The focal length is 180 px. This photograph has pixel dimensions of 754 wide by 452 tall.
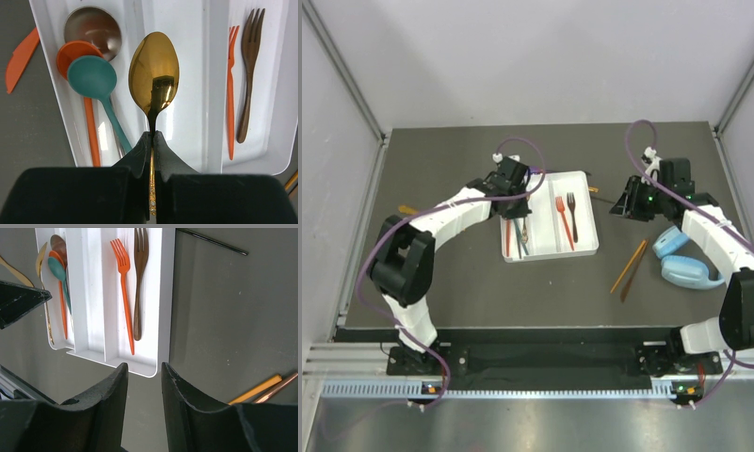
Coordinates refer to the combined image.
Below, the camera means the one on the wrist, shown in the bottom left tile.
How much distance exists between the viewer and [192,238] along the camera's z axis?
0.760 ft

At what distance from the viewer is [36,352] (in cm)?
49.7

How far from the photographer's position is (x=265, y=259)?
0.196m

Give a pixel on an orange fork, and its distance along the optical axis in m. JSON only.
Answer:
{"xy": [125, 294], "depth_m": 0.287}

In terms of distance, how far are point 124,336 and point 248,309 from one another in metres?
0.191

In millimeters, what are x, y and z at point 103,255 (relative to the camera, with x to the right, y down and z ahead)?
(-68, -128, 270)

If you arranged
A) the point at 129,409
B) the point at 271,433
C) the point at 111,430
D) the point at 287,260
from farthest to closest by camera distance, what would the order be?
the point at 129,409, the point at 287,260, the point at 111,430, the point at 271,433

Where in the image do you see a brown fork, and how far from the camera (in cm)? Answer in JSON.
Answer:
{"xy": [138, 287], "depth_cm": 27.4}

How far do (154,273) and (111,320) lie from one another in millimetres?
104

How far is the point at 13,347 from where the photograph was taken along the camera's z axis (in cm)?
57.3

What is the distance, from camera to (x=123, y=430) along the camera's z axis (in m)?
0.365

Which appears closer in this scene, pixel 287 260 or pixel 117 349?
pixel 287 260

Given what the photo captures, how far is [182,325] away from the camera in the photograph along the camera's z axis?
26.0 centimetres

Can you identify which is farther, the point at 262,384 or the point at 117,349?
the point at 117,349

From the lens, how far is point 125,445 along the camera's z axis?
0.370m

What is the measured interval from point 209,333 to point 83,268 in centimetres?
25.4

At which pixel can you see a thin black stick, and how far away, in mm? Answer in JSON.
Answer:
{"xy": [212, 240], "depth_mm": 219}

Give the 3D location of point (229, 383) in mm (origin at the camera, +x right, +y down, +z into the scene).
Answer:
(106, 56, 240)

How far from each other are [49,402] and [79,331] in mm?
288

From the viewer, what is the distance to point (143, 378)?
0.314 m
